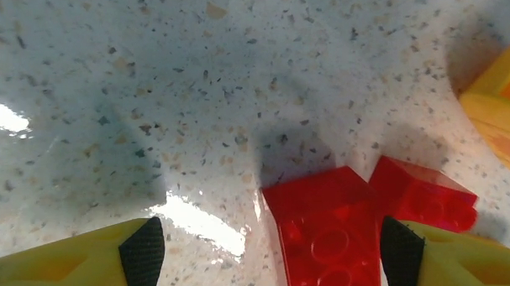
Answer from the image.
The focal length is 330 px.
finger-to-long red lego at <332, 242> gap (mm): 21
